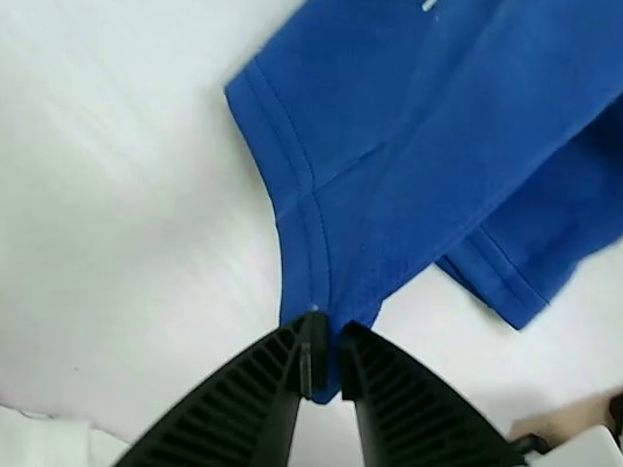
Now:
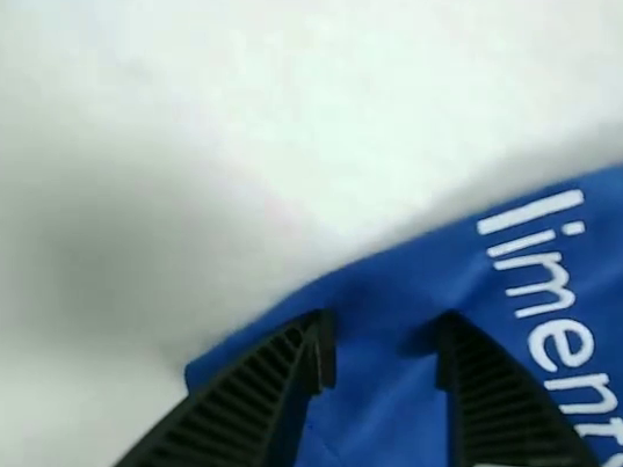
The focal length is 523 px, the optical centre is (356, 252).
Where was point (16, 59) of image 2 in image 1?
out of view
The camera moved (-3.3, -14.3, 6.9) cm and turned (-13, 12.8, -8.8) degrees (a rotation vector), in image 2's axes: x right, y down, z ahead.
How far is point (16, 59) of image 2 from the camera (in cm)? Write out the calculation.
Match in image 1: out of view, so can't triangulate
Depth ≈ 8.4 cm
